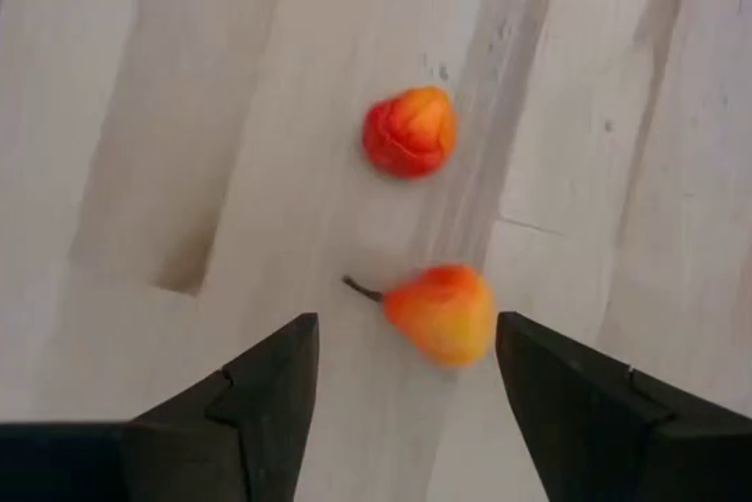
1. how far from the stem are the gripper tips right now
Report lengths in cm. Tell me briefly.
Around 4.9 centimetres, I'd say.
